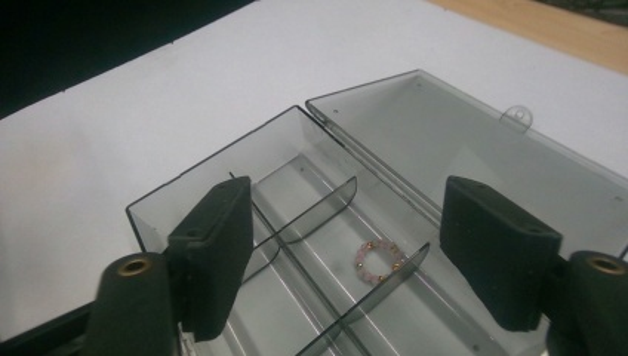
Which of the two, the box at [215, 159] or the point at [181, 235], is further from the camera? The box at [215, 159]
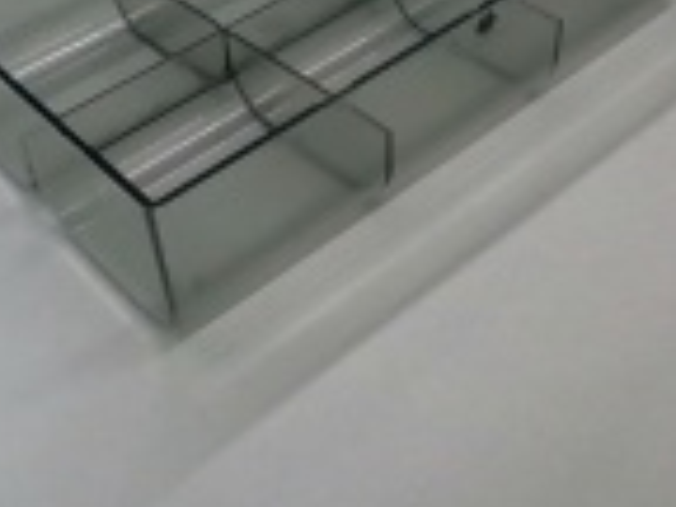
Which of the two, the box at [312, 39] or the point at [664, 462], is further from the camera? The box at [312, 39]
